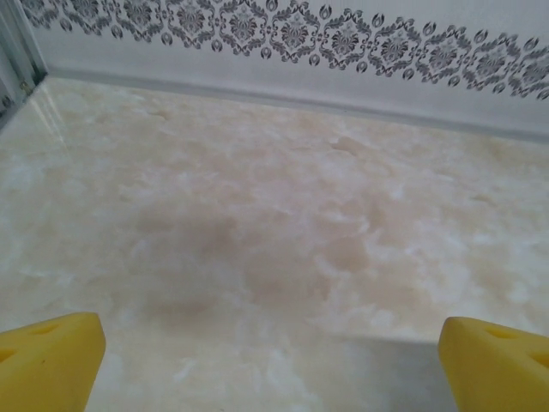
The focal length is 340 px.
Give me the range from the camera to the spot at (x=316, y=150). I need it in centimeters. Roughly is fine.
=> About 38 centimeters
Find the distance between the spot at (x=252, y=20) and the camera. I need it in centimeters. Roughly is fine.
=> About 38 centimeters
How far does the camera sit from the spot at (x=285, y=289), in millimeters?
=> About 272 millimeters
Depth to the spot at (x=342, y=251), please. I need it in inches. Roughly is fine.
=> About 12 inches
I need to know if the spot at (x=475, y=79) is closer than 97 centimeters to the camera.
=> Yes
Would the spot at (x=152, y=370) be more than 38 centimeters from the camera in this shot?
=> No
